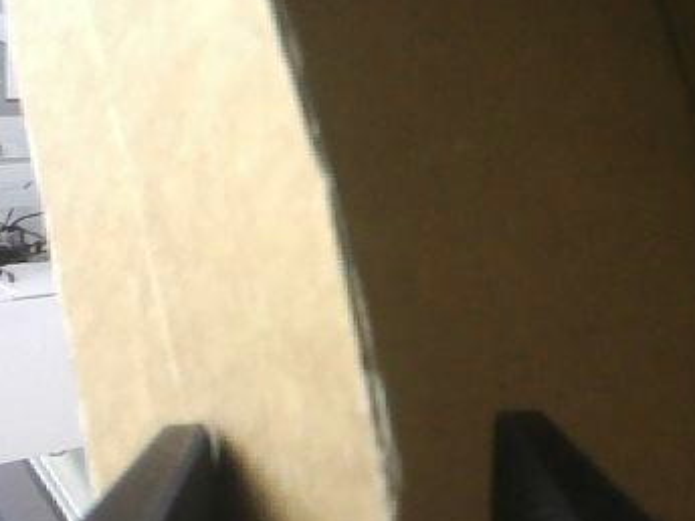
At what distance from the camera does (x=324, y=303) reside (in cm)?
10.1

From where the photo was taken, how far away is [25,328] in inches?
86.03

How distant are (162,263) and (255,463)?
31mm

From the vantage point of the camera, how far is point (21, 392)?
2.205m

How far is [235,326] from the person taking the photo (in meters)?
0.115

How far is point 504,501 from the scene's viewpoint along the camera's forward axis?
10.9 cm

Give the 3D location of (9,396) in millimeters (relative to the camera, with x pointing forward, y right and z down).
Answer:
(2192, -735, 296)

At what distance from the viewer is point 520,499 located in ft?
0.336

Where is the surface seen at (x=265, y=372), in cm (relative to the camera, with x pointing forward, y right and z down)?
(11.0, -0.9, 1.2)

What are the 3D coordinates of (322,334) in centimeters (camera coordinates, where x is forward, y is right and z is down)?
(10.2, -0.3, 0.7)

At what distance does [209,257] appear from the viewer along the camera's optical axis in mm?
119

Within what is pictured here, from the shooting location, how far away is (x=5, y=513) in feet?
11.302

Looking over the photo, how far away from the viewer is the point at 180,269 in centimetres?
12.6
